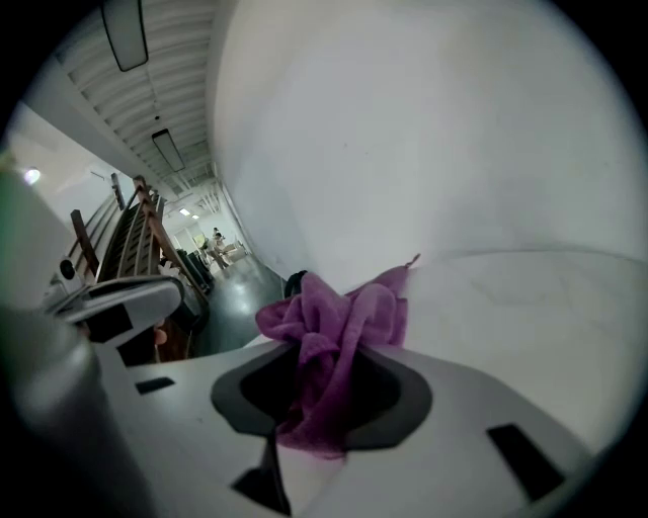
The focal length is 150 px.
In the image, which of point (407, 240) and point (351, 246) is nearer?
point (407, 240)

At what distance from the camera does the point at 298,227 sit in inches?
30.99

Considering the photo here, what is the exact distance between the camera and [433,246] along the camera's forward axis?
295mm

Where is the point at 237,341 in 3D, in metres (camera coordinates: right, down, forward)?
(-0.882, 0.818, 1.300)

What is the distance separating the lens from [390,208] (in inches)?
13.29

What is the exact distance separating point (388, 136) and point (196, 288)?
2728 mm

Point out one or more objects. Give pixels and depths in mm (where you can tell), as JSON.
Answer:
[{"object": "white tabletop", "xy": [537, 304]}, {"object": "cloth", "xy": [340, 335], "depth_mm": 89}]

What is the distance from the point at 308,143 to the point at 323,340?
1.758ft

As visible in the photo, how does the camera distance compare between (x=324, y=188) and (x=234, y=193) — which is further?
(x=234, y=193)

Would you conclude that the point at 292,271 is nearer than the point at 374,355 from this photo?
No

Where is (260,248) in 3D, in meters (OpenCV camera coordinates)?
(-0.936, -0.164, 2.101)

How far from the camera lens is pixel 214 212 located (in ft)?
11.122

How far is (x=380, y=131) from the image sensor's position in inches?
9.81

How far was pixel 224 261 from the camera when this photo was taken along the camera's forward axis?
3.440 m

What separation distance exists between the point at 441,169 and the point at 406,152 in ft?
0.247

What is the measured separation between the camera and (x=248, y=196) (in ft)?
4.151

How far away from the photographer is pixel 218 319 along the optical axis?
66.52 inches

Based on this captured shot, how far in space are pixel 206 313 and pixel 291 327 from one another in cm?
244.7
